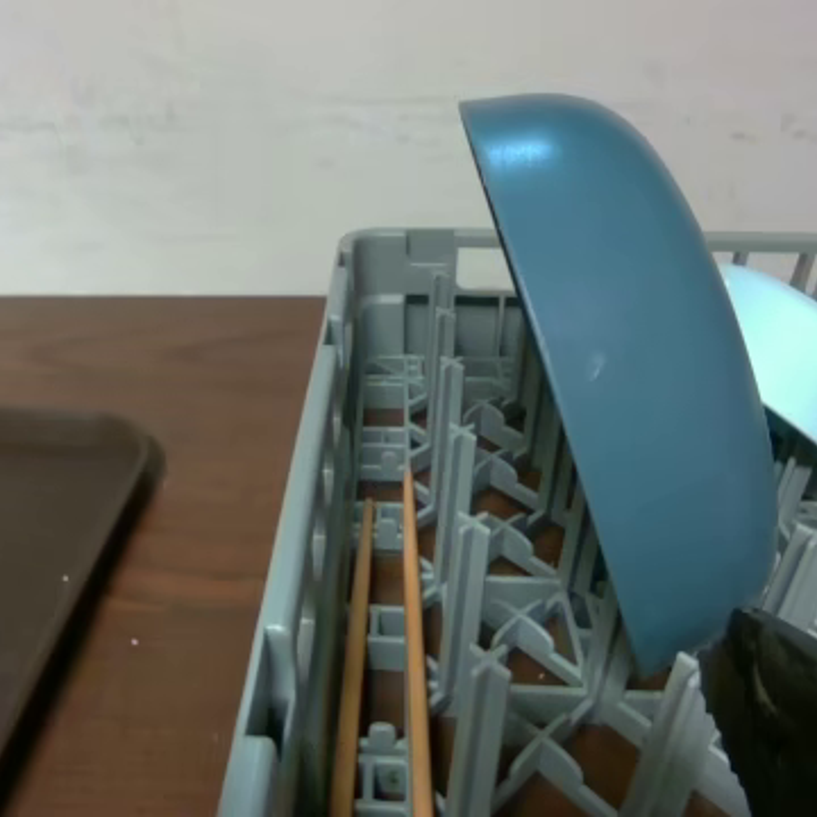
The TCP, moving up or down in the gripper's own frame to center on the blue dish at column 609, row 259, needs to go 30 mm up.
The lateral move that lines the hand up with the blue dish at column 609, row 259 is 64 mm to the right.
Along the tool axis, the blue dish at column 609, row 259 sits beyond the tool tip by 102 mm.
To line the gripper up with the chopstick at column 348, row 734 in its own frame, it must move 134 mm down.
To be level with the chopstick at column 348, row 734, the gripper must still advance 108 mm.
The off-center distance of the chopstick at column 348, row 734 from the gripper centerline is 3 mm to the right.
